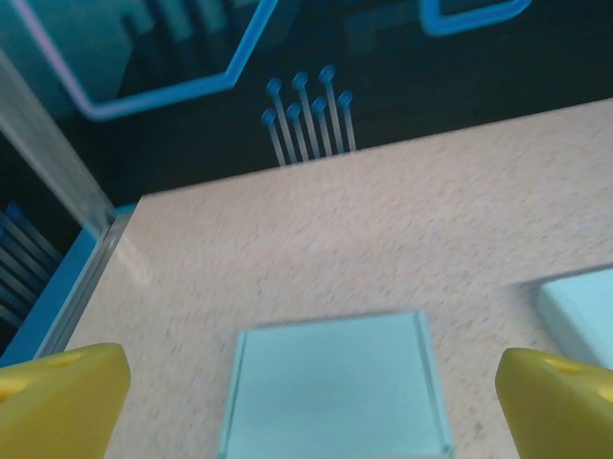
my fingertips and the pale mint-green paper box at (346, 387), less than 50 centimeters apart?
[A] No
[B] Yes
B
